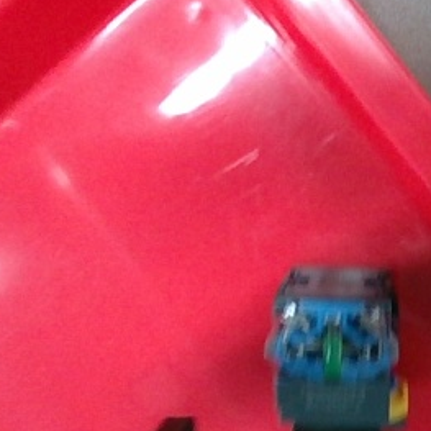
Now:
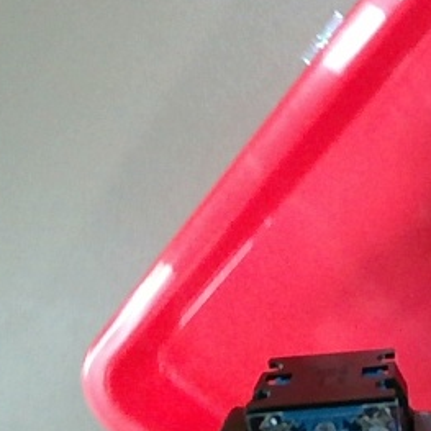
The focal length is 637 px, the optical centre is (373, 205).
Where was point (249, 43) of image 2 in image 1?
out of view
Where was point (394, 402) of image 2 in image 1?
moved
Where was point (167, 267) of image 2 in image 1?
out of view
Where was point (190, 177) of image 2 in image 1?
out of view
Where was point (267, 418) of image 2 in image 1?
moved
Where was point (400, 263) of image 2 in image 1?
out of view
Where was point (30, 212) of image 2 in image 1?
out of view
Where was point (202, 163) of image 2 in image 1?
out of view
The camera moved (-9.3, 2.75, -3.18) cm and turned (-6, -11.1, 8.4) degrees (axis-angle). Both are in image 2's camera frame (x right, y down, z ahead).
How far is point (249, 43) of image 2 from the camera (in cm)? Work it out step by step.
Match in image 1: out of view, so can't triangulate
Estimated depth ≈ 25.2 cm
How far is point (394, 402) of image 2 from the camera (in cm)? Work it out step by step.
Match in image 1: it moved, so can't triangulate
Estimated depth ≈ 13.2 cm
